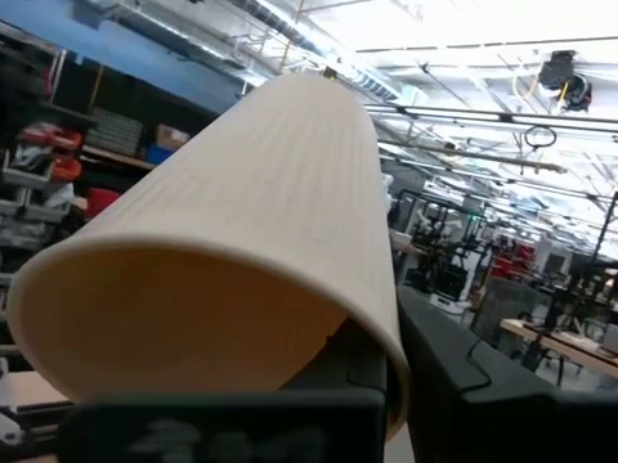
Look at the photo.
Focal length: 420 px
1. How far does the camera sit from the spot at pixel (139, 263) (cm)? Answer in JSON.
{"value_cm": 12.1}
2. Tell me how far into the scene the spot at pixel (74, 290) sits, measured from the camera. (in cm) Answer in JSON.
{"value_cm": 10.5}
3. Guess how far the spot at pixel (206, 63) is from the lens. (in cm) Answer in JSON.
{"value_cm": 488.4}
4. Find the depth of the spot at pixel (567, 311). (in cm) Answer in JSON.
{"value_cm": 257.9}
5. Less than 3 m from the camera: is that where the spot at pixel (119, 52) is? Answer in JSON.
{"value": false}
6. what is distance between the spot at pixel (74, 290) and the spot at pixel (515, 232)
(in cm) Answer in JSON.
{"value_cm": 560.6}
